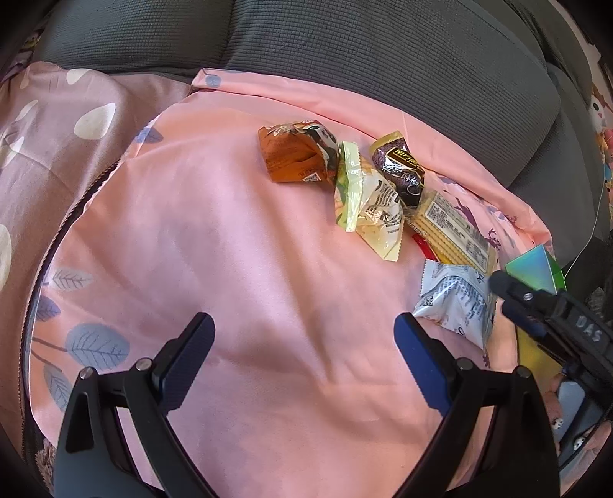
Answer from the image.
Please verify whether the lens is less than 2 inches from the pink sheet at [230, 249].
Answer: no
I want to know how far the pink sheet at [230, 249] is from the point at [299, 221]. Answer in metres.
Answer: 0.059
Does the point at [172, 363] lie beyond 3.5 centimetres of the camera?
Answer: yes
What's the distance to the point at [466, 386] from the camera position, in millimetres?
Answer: 54
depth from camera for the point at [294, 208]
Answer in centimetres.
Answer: 18.6
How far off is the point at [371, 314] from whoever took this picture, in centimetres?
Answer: 16.1
